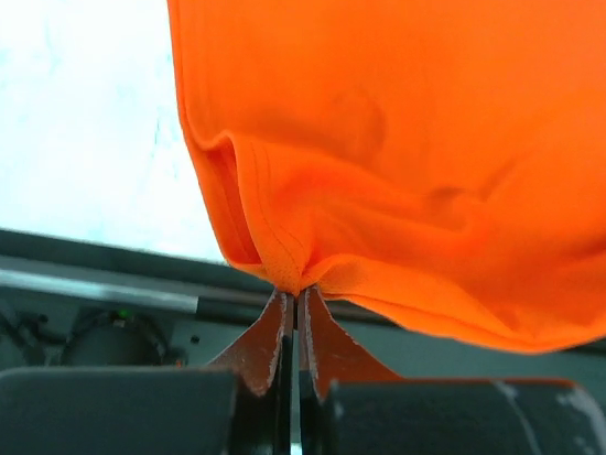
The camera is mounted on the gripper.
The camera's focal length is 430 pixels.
Depth-wise, which is further back, the point at x=534, y=371 or the point at x=488, y=160?
point at x=534, y=371
how far the point at x=68, y=302 from the point at x=488, y=160
[cm]
28.6
Depth to the point at x=61, y=60, please. [cm]
24.4
The point at x=170, y=309 is how far from the camera? [cm]
29.6
In terms of distance from the camera, does the point at x=138, y=336 exceed the point at x=88, y=32? Yes or no?
yes
Work out how far the point at x=68, y=302 is from the camera's viewpoint. [cm]
28.3
Determine the distance from the point at x=61, y=60 to the point at x=88, y=32. [cm]
2.3
